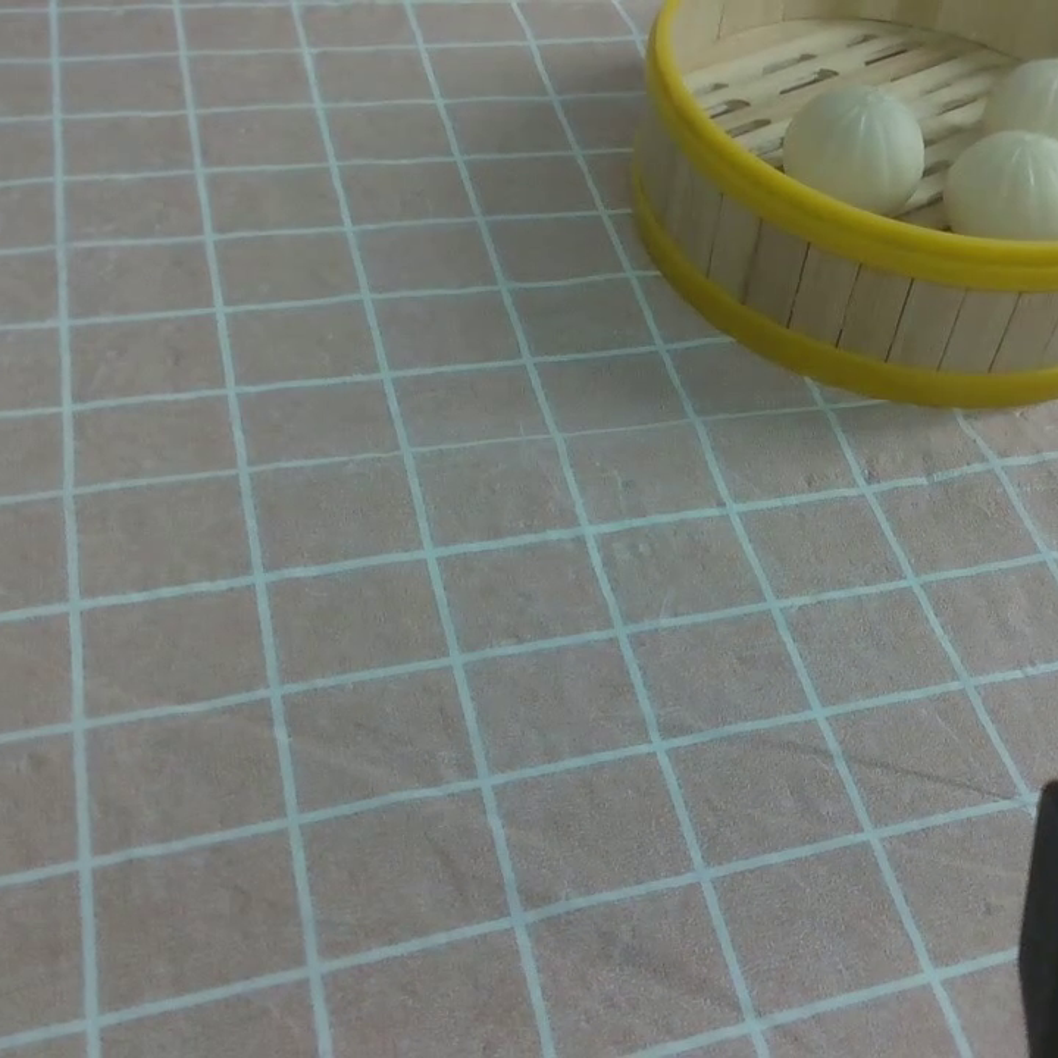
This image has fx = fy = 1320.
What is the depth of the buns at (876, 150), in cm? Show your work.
True size ≈ 5.0 cm
Opposite edges: (796, 114), (922, 171)
Size in the image = √((922 - 796)² + (171 - 114)²) = 138 px
Distance = focal length · true size / size in the image = 1320 · 5.0 / 138 = 47.8 cm
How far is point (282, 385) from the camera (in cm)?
44.3
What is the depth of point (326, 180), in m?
0.522
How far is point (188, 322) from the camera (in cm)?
45.6
